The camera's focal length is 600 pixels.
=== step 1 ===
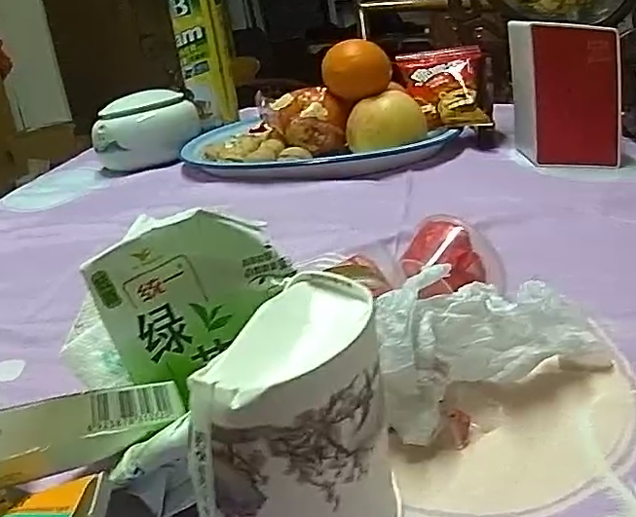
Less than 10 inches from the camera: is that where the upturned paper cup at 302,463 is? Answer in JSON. {"estimate": true}
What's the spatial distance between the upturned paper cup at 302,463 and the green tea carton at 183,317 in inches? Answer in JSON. {"estimate_in": 3.8}
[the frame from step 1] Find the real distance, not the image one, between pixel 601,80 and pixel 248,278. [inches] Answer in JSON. {"estimate_in": 18.6}
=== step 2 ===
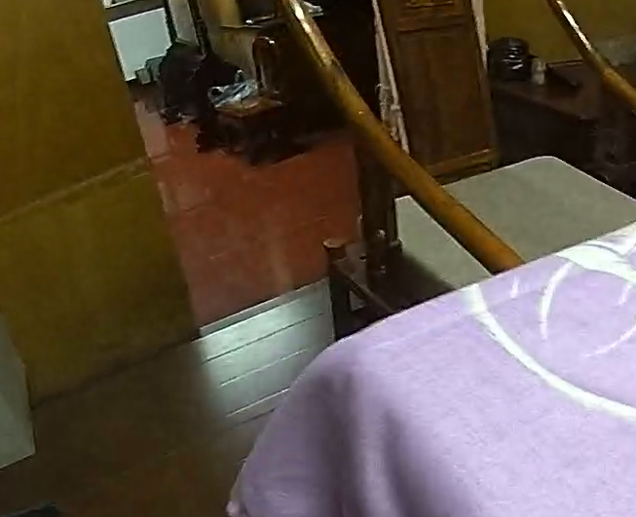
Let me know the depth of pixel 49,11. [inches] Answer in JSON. {"estimate_in": 47.3}
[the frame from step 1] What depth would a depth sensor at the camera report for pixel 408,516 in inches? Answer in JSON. {"estimate_in": 6.9}
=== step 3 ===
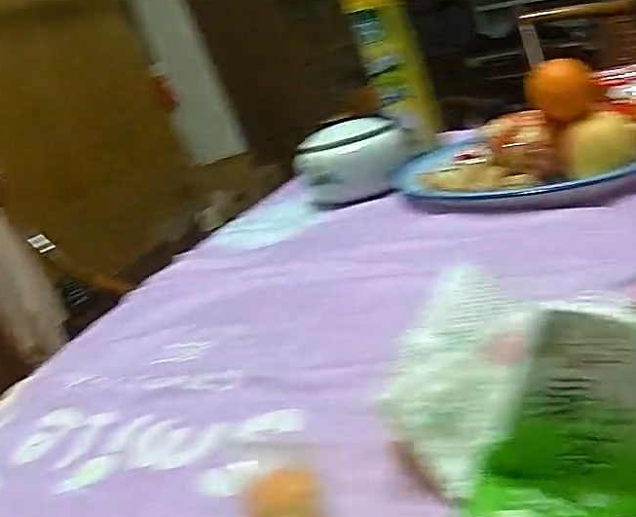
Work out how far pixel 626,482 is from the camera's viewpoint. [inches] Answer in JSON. {"estimate_in": 7.5}
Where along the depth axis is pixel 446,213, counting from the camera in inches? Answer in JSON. {"estimate_in": 22.5}
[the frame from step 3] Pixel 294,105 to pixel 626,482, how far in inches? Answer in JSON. {"estimate_in": 97.1}
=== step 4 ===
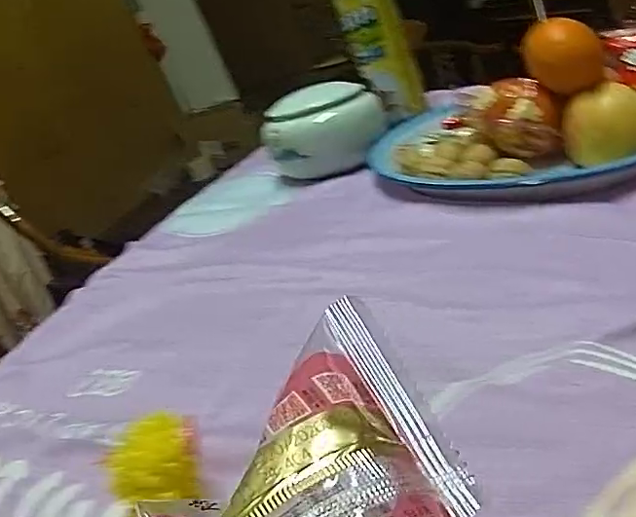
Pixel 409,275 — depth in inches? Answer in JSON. {"estimate_in": 14.7}
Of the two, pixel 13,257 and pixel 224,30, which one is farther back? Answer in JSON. {"estimate": "pixel 224,30"}
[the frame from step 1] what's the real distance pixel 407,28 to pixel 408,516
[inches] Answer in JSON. {"estimate_in": 161.2}
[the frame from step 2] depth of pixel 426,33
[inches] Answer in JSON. {"estimate_in": 36.5}
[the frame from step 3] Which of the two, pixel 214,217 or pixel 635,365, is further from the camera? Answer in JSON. {"estimate": "pixel 214,217"}
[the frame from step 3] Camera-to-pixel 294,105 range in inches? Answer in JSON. {"estimate_in": 99.7}
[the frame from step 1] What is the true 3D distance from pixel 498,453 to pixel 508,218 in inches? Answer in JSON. {"estimate_in": 9.8}
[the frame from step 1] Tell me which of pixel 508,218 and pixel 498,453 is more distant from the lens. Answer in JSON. {"estimate": "pixel 508,218"}
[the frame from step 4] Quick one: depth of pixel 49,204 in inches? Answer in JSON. {"estimate_in": 79.0}
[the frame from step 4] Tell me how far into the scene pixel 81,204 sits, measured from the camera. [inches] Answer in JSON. {"estimate_in": 84.2}
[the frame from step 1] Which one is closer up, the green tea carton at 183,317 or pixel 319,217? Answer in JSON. {"estimate": "green tea carton at 183,317"}
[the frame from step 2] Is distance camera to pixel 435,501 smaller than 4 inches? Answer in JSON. {"estimate": false}
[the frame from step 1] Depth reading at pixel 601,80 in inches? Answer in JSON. {"estimate_in": 20.4}
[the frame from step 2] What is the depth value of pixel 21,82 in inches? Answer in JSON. {"estimate_in": 48.6}
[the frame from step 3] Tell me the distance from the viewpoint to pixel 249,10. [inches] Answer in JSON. {"estimate_in": 94.8}
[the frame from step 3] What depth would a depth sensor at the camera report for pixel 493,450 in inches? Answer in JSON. {"estimate_in": 8.3}
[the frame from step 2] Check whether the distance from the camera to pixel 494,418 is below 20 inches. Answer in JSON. {"estimate": true}
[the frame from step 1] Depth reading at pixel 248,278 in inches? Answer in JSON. {"estimate_in": 7.9}
